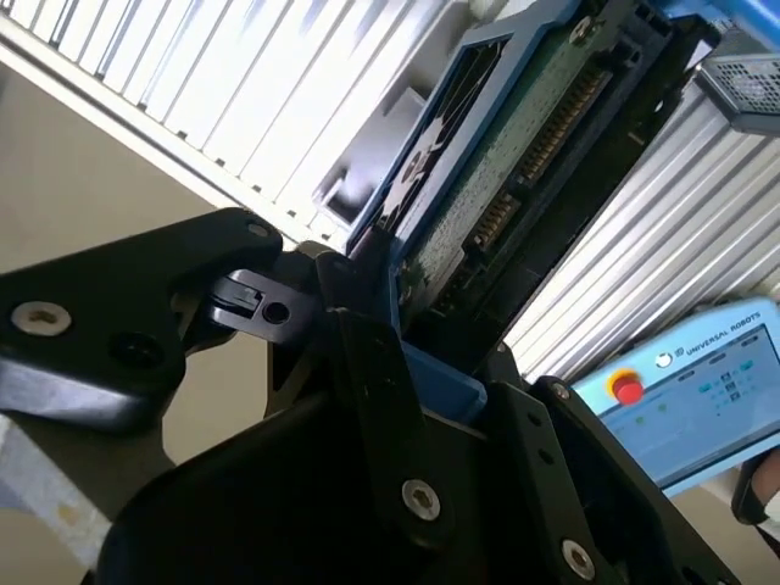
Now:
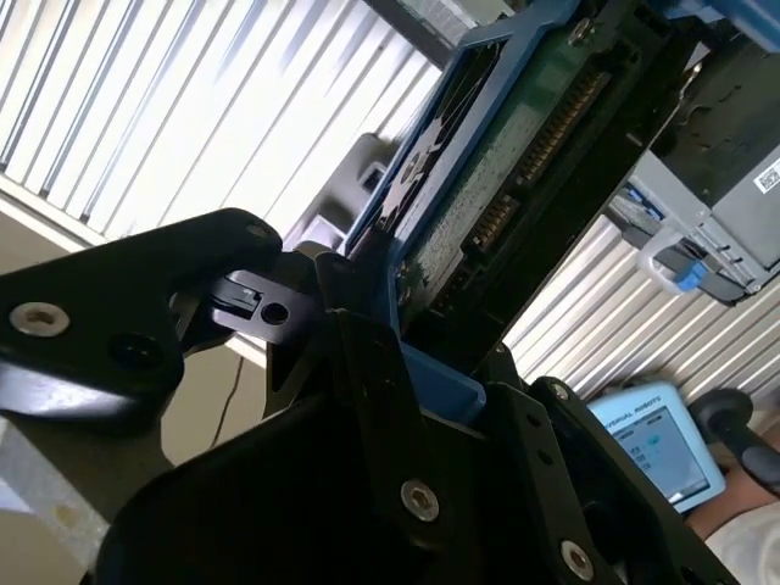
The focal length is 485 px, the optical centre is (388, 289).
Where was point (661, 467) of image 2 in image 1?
[751, 397]
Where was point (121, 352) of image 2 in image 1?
on the gripper
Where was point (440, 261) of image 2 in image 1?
moved
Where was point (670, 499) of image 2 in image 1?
[758, 434]
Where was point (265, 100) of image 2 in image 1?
out of view
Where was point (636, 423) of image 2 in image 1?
[730, 344]
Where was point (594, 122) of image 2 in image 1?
moved
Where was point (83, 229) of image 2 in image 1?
[140, 122]
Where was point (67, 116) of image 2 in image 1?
out of view
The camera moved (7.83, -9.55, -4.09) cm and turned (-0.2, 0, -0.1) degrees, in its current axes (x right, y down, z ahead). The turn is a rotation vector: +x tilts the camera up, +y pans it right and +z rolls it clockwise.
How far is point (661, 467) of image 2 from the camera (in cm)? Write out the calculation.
Match in image 1: (751, 397)
Lens distortion: small
With the camera's turn undone = (751, 397) rotated by (0.2, 0, 0.1) degrees = (751, 396)
Shift in x = 751 − 661 = 90 px
Pixels from centre = 751 − 388 = 363 px
Depth = (focal length × move right − pixels from centre × move ahead) / shift = (485 × 7.83 − 363 × (-4.09)) / 90 = (3797.55 − (-1484.67)) / 90 = 5282.22 / 90 = 58.7 cm
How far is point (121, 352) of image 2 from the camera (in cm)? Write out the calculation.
Match in image 1: it moves with the camera, so can't triangulate
Depth by eye ≈ 6.8 cm
